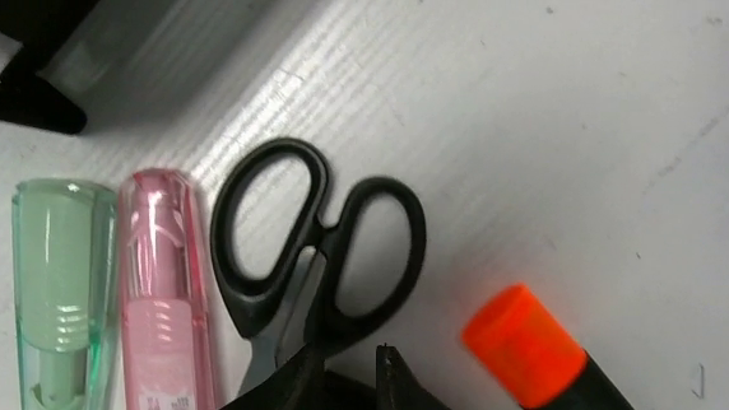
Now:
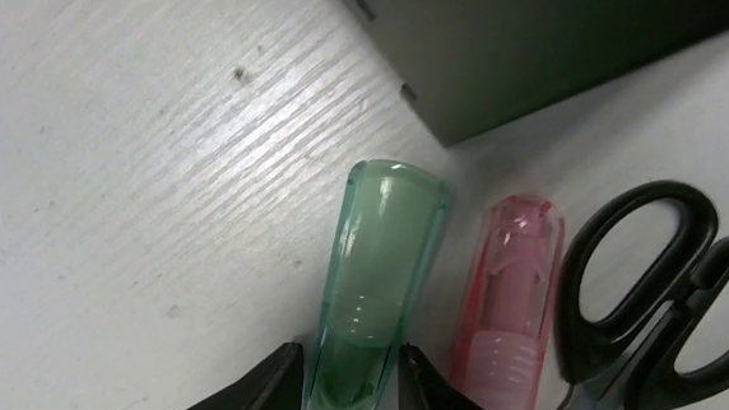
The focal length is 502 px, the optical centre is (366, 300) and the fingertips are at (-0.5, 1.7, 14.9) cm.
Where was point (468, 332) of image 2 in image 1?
[123, 305]
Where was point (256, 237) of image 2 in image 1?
out of view
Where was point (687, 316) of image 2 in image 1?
[327, 258]
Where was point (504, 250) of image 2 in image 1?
[142, 222]
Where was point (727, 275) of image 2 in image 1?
[350, 216]
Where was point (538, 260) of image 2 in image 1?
[175, 227]
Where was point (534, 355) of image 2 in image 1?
[191, 317]
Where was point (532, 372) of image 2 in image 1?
[192, 333]
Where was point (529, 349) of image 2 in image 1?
[185, 312]
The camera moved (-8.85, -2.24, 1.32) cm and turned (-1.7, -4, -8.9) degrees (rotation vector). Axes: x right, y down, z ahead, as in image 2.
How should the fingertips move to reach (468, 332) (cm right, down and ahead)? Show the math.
In image 1: (123, 305)
Lens distortion: small
With the camera's turn undone = (123, 305) rotated by (1.7, 4, 8.9) degrees = (168, 256)
Disparity in x = 168 - 468 = -300 px
Pixels from centre = 168 - 366 = -198 px
Depth = (focal length × move right - pixels from centre × move ahead) / disparity = (502 × (-8.85) - (-198) × 1.32) / (-300) = (-4442.7 - (-261.36)) / (-300) = -4181.34 / (-300) = 13.9 cm
Right of the camera = (x - centre x) × depth / focal length = (468 - 366) × 13.9 / 502 = 2.8 cm
Down from the camera = (y - centre y) × depth / focal length = (332 - 300) × 13.9 / 502 = 0.9 cm
From the fingertips = (right, down, depth) - fingertips = (2.8, 0.9, 13.9) - (-0.5, 1.7, 14.9) = (3.3, -0.8, -1.0) cm
Would closing now pinch that exact spot? maybe
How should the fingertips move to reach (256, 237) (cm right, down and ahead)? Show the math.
In image 1: out of view, so can't triangulate
Depth by eye ≈ 14.4 cm
Right of the camera = (x - centre x) × depth / focal length = (256 - 366) × 14.4 / 502 = -3.2 cm
Down from the camera = (y - centre y) × depth / focal length = (237 - 300) × 14.4 / 502 = -1.8 cm
From the fingertips = (right, down, depth) - fingertips = (-3.2, -1.8, 14.4) - (-0.5, 1.7, 14.9) = (-2.7, -3.5, -0.5) cm
Would closing now pinch that exact spot? no
